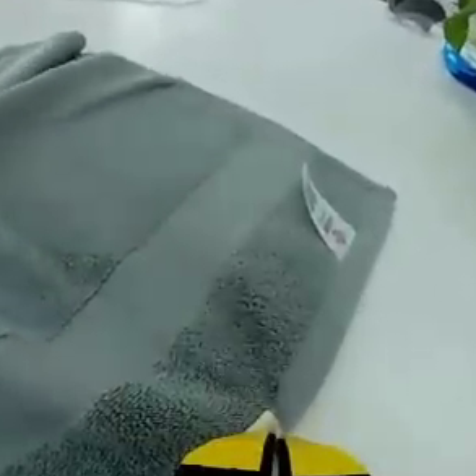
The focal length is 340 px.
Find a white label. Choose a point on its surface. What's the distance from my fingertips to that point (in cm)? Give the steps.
Where the fingertips would meet: pixel (297, 411), depth ≈ 12.8 cm
White label: pixel (338, 233), depth ≈ 17.4 cm
Ahead = object depth - fingertip depth = 17.4 - 12.8 = 4.6 cm
Right of the fingertips ≈ 2.5 cm
Down from the fingertips ≈ -7.5 cm
Straight-line distance = sqrt(ahead^2 + right^2 + down^2) = sqrt(4.6^2 + 2.5^2 + (-7.5)^2) = 9.1 cm
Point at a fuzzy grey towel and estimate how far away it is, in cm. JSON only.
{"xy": [64, 294], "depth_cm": 12.7}
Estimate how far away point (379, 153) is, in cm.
23.0
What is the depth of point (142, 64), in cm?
24.6
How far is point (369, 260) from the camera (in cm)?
17.3
